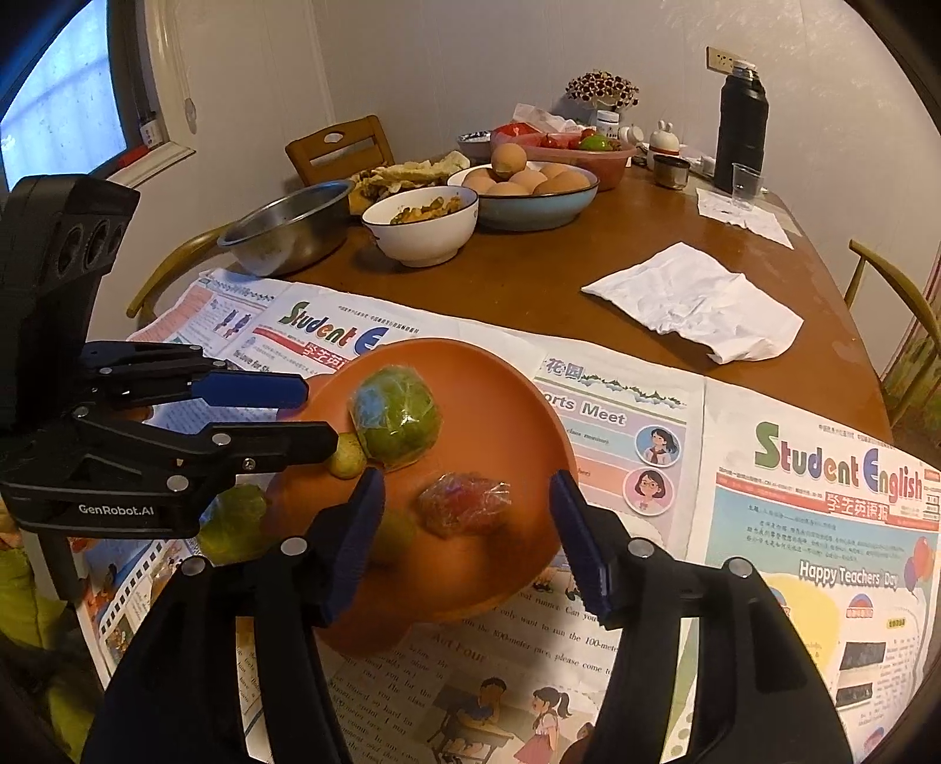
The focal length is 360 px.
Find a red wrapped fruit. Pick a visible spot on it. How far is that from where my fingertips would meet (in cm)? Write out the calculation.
Where the fingertips would meet: at (468, 487), depth ≈ 12.9 cm
Red wrapped fruit: at (465, 504), depth ≈ 13.5 cm
Forward = object depth − fingertip depth = 13.5 − 12.9 = 0.6 cm
Right of the fingertips ≈ -0.1 cm
Down from the fingertips ≈ 0.9 cm
Total distance = √(forward² + right² + down²) = √(0.6² + (-0.1)² + 0.9²) = 1.1 cm
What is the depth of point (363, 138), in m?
1.01
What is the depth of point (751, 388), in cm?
18.9
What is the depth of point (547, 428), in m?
0.17
